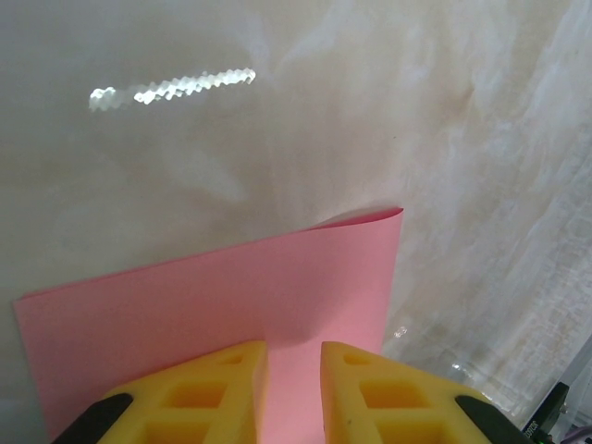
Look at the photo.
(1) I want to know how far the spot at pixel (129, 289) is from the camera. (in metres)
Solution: 0.065 metres.
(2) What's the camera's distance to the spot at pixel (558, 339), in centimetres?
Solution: 33.7 centimetres.
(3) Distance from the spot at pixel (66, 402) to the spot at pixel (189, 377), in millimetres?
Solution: 22 millimetres.
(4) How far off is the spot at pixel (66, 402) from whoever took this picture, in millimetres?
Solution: 65 millimetres.
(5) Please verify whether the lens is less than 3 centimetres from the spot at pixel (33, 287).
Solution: No.
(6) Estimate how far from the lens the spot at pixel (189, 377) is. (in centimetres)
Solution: 7.0 centimetres.
